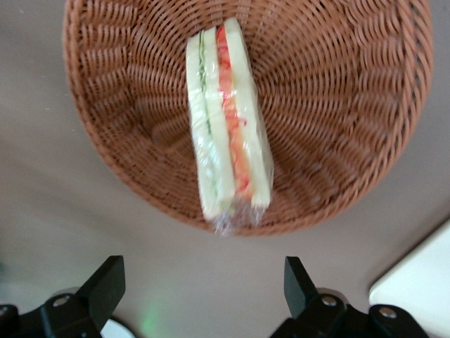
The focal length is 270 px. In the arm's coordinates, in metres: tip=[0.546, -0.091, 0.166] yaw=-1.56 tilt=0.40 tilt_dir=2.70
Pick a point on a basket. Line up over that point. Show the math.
Basket: at (338, 105)
Spot straight below the gripper: (218, 222)
Gap right in the picture ≈ 0.092 m
Gap up in the picture ≈ 0.053 m
Picture right, in the arm's axes = (cos(yaw), sin(yaw)) = (cos(-1.56), sin(-1.56)) = (0.011, -1.000)
Picture up, in the arm's axes = (-sin(yaw), cos(yaw)) = (1.000, 0.011)
Move = gap right * picture right + gap up * picture up = 0.092 * (0.011, -1.000) + 0.053 * (1.000, 0.011) = (0.054, -0.091) m
Goal = tip + move = (0.546, -0.091) + (0.054, -0.091) = (0.600, -0.182) m
Distance to move = sqrt(0.054^2 + (-0.091)^2) = 0.106 m
Lined up before moving (within 0.02 m)? 0.106 >= 0.02, so no
